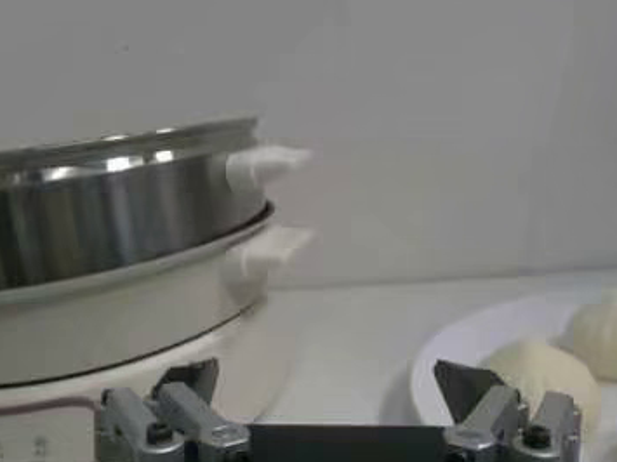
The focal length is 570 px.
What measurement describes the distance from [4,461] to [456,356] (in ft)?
1.069

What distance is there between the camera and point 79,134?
728 millimetres

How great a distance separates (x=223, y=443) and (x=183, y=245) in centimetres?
20.1

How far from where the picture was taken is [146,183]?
31.4 cm

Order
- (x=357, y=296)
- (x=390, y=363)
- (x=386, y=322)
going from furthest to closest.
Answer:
(x=357, y=296) > (x=386, y=322) > (x=390, y=363)

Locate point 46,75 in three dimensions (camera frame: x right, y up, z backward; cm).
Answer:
(-33.4, 19.7, -71.8)

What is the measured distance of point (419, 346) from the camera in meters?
0.532

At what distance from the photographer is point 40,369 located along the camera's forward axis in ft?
1.023

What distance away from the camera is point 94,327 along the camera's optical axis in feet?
1.032

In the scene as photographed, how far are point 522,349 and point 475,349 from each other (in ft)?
0.323

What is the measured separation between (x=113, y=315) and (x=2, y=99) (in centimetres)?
55.5

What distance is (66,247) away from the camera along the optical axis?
0.977ft

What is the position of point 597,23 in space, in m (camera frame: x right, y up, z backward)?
(0.300, 0.216, -0.595)

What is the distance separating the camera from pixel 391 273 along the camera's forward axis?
2.310 feet

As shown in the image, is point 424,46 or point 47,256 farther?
point 424,46

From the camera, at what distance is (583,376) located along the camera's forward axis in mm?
358

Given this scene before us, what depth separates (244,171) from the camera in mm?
360

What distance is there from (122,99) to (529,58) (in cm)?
47.8

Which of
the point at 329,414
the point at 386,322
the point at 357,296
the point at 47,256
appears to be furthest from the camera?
the point at 357,296

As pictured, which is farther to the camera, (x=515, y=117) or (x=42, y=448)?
(x=515, y=117)

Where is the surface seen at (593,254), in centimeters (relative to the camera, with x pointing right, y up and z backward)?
(32.6, -2.7, -65.1)

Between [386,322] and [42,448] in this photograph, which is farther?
[386,322]

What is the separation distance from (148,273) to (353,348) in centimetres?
27.8
